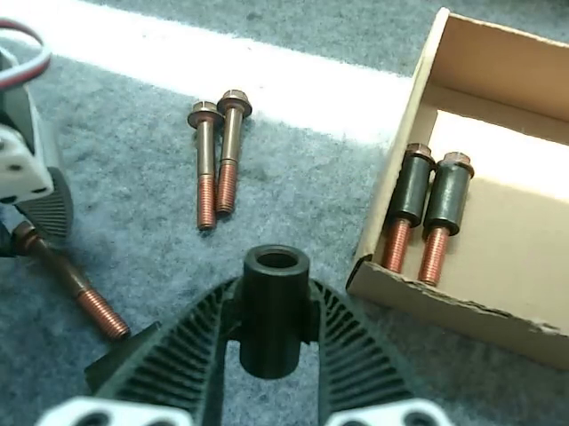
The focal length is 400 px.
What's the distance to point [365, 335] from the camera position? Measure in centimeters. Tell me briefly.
The camera is separated from point [365, 335] by 9 cm.

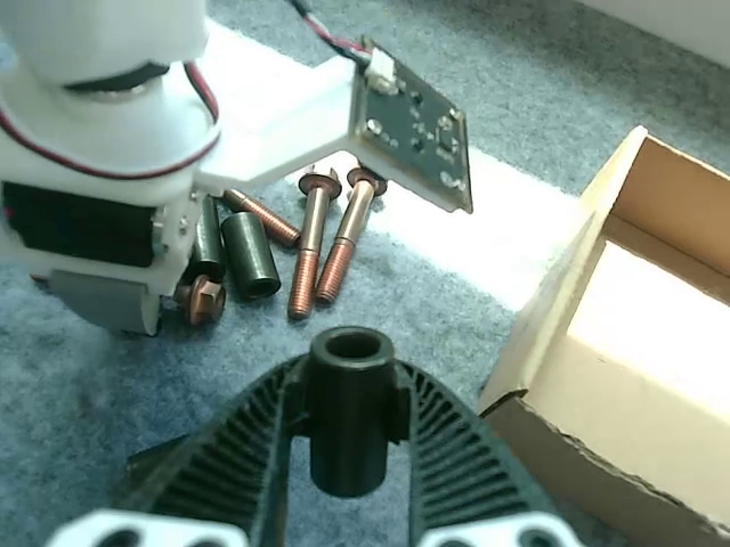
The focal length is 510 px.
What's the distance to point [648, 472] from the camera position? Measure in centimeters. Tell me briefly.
The camera is separated from point [648, 472] by 20 cm.

